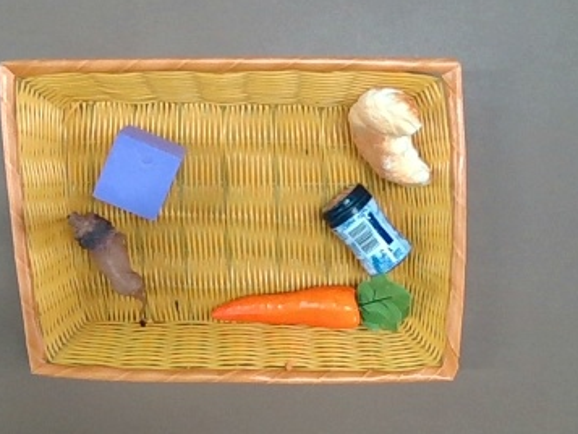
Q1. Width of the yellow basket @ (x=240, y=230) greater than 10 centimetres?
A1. yes

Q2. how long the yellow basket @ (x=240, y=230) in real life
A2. 39.4 centimetres

